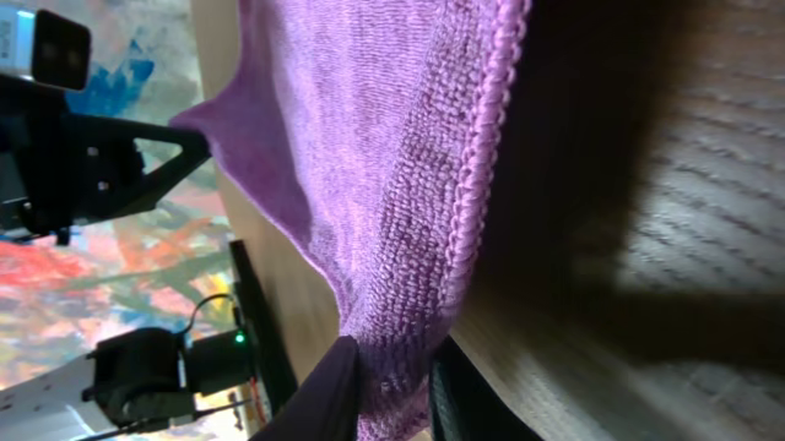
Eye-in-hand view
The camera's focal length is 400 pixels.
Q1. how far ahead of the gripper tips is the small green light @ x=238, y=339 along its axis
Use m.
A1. The forward distance from the fingertips along the approach axis to the small green light @ x=238, y=339 is 0.279 metres.

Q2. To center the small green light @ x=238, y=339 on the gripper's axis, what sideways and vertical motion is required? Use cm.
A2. The in-plane displacement from the gripper axis to the small green light @ x=238, y=339 amounts to 17.3 centimetres left and 24.1 centimetres down.

